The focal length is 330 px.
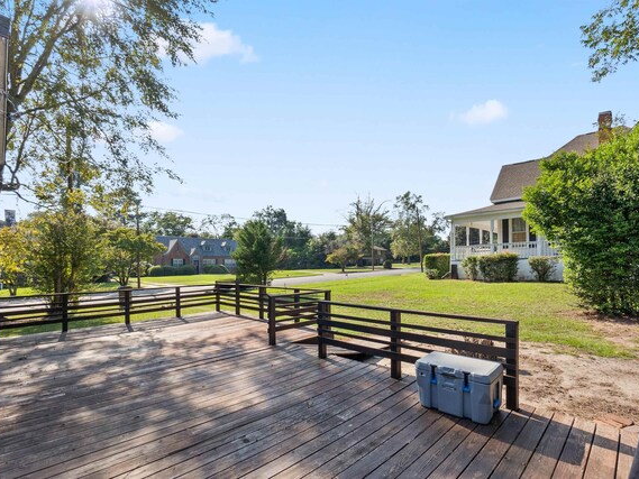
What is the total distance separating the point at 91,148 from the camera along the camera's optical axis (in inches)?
399

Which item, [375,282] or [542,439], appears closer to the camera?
[542,439]

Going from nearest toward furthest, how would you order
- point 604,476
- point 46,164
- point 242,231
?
point 604,476, point 46,164, point 242,231

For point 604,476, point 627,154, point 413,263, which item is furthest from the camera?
point 413,263

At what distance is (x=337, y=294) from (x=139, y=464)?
39.5 ft

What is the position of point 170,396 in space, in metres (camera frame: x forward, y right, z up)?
(3.96, -1.78, -1.88)

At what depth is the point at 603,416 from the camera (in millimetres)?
3381

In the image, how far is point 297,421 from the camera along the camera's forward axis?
326 centimetres

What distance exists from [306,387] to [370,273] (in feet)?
91.8

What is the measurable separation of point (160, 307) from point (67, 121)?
6.02 meters

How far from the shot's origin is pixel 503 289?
503 inches

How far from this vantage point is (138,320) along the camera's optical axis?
9950 millimetres

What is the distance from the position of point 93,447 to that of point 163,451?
0.65m

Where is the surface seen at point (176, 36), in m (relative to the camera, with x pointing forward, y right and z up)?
(9.40, -4.02, 5.75)

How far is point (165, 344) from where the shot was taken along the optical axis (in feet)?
20.9

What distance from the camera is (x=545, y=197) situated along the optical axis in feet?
29.5

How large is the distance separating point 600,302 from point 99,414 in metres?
10.9

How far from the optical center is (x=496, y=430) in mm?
3020

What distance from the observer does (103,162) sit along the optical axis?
10.2m

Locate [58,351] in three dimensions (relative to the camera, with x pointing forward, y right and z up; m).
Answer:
(6.04, -4.68, -2.03)

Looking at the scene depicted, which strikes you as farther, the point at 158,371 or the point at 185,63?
the point at 185,63

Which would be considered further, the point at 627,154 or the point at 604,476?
the point at 627,154

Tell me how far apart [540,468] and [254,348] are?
14.9 feet
